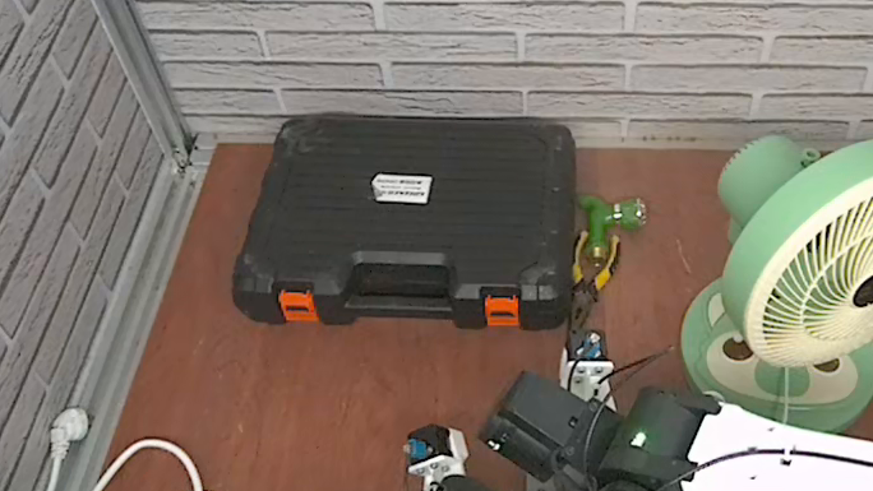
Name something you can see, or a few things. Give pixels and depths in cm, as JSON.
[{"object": "green desk fan", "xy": [827, 260], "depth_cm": 76.9}, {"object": "black tool case", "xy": [426, 219], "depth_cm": 105.9}, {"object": "yellow black pliers", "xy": [586, 287], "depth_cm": 107.1}, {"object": "white power strip cable", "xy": [67, 429], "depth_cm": 98.7}, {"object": "green hose nozzle", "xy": [628, 216], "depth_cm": 111.7}]
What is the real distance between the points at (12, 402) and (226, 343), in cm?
21.0
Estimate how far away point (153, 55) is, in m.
1.145
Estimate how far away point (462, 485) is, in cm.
72.4
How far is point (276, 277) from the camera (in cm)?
99.8
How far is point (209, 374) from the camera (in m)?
1.012
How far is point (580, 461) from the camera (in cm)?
61.6
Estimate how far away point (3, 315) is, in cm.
89.0
